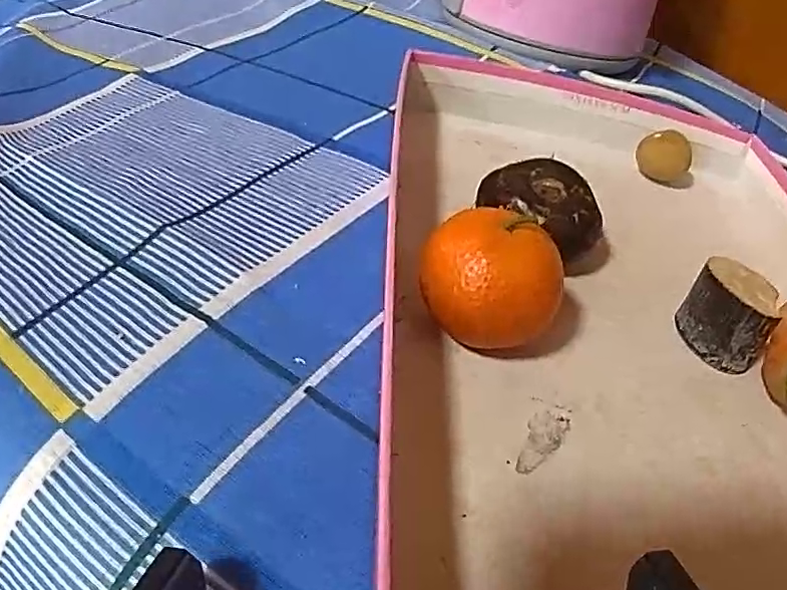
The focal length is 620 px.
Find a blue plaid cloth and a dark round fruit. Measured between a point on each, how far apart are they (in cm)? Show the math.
Blue plaid cloth: at (70, 239), depth ≈ 18.3 cm
Dark round fruit: at (544, 190), depth ≈ 19.7 cm
Offset across the image ≈ 16.2 cm
Depth offset = 19.7 - 18.3 = 1.4 cm
Distance = √(offset across the image² + depth offset²) = √(16.2² + 1.4²) = 16.3 cm
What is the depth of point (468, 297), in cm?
15.6
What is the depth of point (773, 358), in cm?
17.7
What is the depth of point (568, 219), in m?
0.190
